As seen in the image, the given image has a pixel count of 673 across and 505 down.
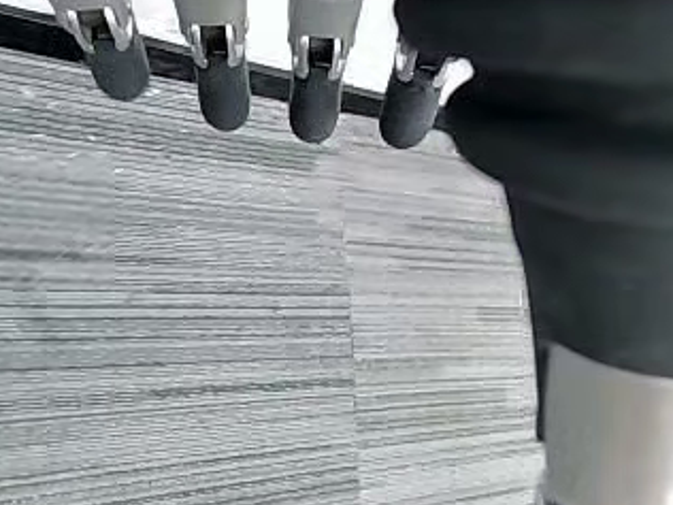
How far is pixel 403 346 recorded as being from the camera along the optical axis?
2.456ft

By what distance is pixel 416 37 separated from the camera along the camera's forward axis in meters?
0.069

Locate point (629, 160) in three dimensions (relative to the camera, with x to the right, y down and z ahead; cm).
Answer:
(2.4, -0.7, 5.8)

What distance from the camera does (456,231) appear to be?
81.9 cm

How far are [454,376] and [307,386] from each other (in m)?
0.202

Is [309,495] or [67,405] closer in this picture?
[67,405]

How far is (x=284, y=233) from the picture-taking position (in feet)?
2.230

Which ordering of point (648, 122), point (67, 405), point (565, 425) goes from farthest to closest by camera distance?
point (67, 405) → point (565, 425) → point (648, 122)

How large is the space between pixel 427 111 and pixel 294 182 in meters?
0.536

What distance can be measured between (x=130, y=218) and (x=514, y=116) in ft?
1.830

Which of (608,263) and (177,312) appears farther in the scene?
(177,312)

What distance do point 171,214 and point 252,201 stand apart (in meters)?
0.088

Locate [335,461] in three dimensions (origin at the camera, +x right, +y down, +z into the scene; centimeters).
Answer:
(-0.2, 21.5, 67.6)

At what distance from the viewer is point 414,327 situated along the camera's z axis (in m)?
0.761

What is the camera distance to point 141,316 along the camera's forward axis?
22.79 inches

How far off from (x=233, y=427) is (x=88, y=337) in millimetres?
162

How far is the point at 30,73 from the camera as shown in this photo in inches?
21.80

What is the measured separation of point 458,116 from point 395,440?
26.96 inches

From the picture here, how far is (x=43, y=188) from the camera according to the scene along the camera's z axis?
0.546 m

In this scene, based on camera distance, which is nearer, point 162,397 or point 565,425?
point 565,425

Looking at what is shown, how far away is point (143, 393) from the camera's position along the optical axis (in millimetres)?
569

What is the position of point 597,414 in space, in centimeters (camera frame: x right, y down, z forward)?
(2.6, 1.7, 7.0)

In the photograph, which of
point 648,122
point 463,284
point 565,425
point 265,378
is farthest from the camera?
point 463,284
